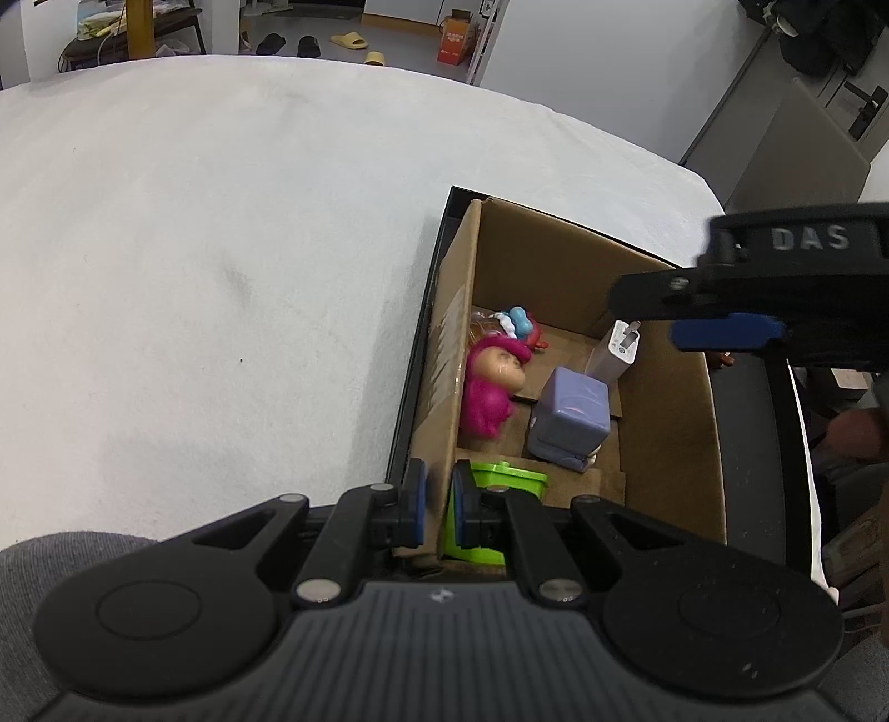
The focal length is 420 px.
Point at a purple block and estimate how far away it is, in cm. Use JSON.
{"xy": [569, 425], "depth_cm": 22.1}
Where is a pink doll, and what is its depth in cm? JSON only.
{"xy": [495, 362], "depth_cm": 22.9}
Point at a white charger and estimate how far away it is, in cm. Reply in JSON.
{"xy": [612, 354], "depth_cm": 24.6}
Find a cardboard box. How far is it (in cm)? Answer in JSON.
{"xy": [510, 254], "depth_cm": 25.1}
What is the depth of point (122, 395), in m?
0.21
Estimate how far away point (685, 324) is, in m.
0.16
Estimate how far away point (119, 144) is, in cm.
33.1
